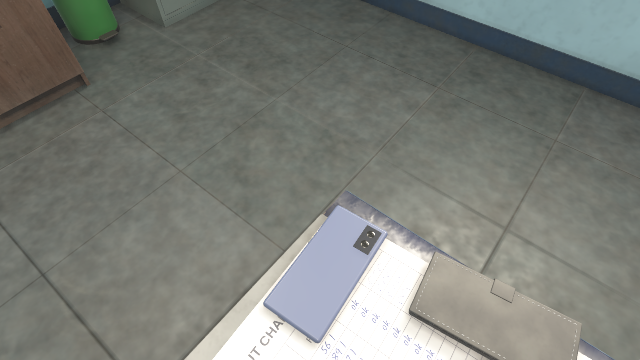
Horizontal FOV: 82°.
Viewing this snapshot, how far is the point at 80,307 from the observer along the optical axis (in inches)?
44.81

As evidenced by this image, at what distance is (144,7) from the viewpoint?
6.893ft

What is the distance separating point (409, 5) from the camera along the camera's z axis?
2123mm

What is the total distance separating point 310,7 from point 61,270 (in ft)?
6.179

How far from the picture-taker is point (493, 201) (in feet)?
4.564

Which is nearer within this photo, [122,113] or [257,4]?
[122,113]

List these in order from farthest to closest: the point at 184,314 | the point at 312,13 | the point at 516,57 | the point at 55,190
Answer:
the point at 312,13 → the point at 516,57 → the point at 55,190 → the point at 184,314

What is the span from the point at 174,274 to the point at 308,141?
736mm

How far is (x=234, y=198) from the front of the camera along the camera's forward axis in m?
1.390

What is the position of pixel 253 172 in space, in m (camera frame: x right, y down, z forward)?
(-0.265, -0.030, 1.467)

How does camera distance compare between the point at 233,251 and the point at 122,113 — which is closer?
the point at 233,251

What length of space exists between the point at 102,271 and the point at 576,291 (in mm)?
1541

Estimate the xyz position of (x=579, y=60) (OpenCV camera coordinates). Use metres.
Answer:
(1.235, -0.569, 1.751)

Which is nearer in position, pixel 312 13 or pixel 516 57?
pixel 516 57

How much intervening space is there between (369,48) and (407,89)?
377 millimetres

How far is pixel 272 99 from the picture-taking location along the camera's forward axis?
1.734m

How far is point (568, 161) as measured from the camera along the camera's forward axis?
1.515 m

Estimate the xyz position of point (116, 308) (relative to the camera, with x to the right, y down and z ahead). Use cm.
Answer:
(-62.9, 39.7, 113.7)

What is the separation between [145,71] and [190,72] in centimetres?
22.8

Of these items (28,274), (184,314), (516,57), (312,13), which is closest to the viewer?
(184,314)

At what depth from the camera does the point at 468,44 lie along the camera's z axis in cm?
202.4

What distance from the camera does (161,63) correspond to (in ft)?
6.224

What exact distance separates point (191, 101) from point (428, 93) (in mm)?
1125
